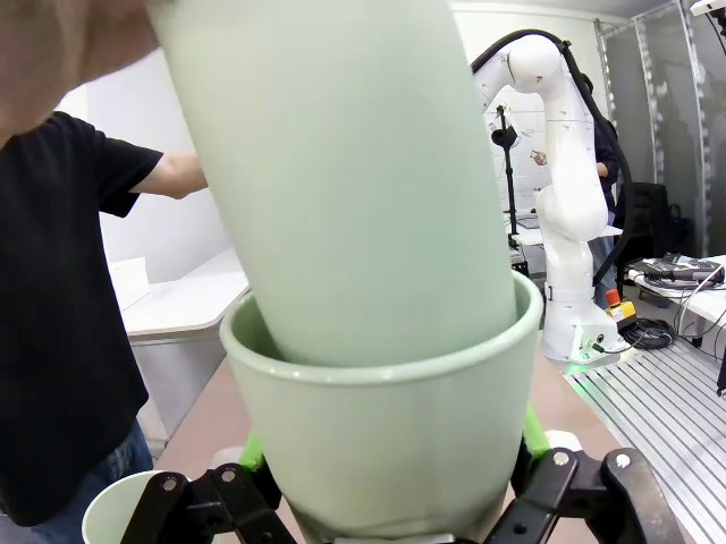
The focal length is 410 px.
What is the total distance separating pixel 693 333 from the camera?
2.757 feet

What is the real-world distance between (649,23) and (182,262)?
431.8 centimetres

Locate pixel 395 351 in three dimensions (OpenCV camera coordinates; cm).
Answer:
(0.6, 1.3, 7.5)

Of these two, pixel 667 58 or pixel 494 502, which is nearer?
pixel 494 502

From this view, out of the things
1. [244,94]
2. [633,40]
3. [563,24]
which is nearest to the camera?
[244,94]

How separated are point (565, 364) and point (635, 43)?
3678 mm

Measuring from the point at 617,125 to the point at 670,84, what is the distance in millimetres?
968

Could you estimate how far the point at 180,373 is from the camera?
7.298ft

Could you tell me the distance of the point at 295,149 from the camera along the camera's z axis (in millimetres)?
62

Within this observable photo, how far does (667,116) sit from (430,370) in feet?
13.088

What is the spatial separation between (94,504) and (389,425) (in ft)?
0.835

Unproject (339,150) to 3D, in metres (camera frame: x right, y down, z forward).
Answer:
(-0.004, -0.020, 0.061)

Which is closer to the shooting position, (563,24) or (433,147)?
(433,147)

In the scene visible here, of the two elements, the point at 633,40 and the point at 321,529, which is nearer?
the point at 321,529

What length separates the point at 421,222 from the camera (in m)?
0.068

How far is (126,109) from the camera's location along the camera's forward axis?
1927 millimetres

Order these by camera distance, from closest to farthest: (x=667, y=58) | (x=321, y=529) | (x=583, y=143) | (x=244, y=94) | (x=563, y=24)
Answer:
(x=244, y=94) < (x=321, y=529) < (x=583, y=143) < (x=667, y=58) < (x=563, y=24)

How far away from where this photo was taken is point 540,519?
0.234 feet

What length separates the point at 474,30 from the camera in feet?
10.849

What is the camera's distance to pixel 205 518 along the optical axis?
8.9cm

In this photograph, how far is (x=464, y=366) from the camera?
0.230 ft

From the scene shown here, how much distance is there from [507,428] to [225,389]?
672mm

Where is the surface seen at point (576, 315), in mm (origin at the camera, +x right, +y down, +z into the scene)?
(479, 82, 850)
